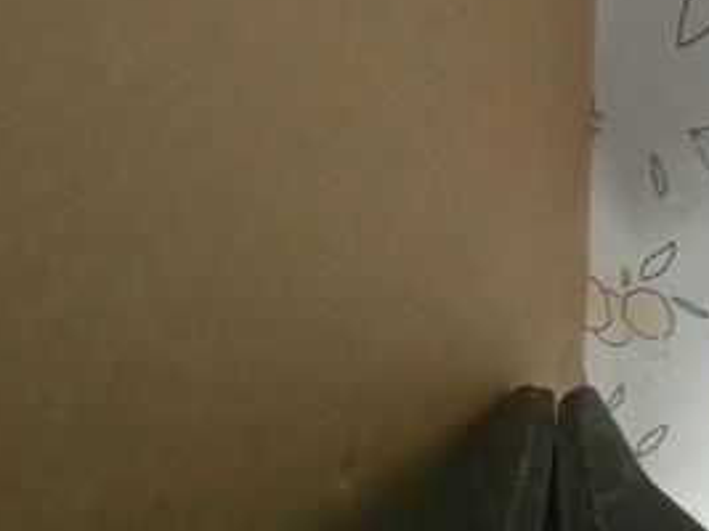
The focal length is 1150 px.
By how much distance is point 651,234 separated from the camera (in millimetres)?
153

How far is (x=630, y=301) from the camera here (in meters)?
0.16

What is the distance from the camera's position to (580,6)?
0.468 ft

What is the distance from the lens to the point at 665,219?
0.15 meters

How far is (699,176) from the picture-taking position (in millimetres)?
145

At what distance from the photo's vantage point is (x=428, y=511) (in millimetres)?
100
